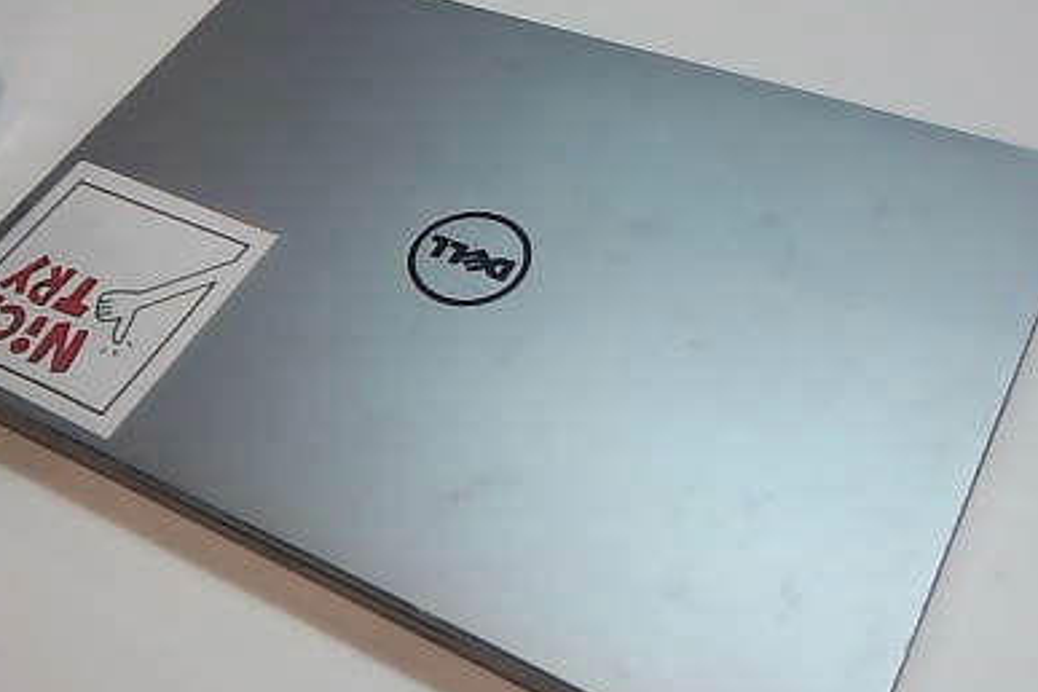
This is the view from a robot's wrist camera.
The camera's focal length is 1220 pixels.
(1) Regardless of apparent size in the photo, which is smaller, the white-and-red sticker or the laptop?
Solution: the white-and-red sticker
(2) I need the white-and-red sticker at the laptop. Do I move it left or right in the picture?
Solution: right
